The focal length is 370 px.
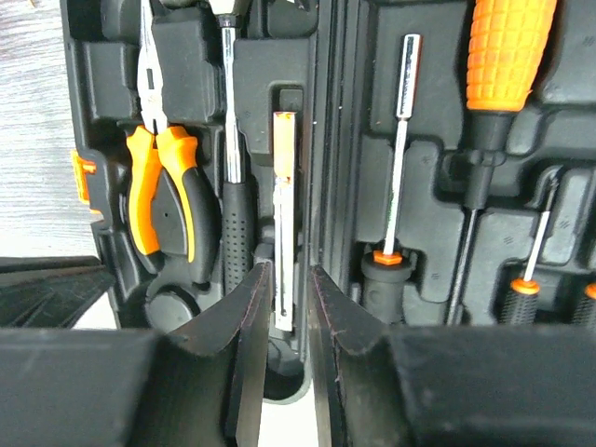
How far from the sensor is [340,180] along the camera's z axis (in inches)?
6.81

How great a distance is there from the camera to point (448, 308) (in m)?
0.179

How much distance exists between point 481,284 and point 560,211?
4.5 centimetres

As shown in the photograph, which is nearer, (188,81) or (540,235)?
(540,235)

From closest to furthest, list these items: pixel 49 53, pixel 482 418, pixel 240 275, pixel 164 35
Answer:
pixel 482 418
pixel 164 35
pixel 240 275
pixel 49 53

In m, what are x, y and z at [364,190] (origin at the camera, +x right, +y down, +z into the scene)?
(0.034, -0.018, 0.174)

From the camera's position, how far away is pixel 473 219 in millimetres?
164

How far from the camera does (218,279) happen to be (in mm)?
229

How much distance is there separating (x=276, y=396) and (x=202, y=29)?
8.38 inches

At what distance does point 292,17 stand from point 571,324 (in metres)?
0.192

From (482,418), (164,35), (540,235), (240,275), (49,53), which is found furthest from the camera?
(49,53)

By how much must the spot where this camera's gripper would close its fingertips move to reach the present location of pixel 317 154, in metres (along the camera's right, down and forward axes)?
(0.013, -0.052, 0.020)

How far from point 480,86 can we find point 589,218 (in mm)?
72

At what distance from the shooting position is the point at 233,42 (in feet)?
0.565

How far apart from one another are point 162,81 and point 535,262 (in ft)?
0.659

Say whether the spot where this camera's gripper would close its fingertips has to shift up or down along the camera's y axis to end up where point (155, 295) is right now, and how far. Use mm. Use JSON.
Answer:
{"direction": "down", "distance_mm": 28}

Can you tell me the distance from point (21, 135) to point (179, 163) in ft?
0.505

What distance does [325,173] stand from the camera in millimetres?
173

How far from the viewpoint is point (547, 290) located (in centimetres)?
16.5

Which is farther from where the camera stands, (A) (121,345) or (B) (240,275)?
(B) (240,275)

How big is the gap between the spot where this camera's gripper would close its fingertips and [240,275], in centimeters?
7.2

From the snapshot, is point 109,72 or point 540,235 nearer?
point 540,235

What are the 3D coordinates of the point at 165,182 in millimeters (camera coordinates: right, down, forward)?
(-75, -27, 214)

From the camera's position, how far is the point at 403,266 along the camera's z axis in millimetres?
178

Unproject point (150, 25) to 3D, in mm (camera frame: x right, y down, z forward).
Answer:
(-73, -103, 185)

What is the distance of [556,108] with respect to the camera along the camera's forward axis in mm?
143

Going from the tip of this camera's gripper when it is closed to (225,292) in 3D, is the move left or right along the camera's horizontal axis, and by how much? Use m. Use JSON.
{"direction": "left", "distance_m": 0.039}
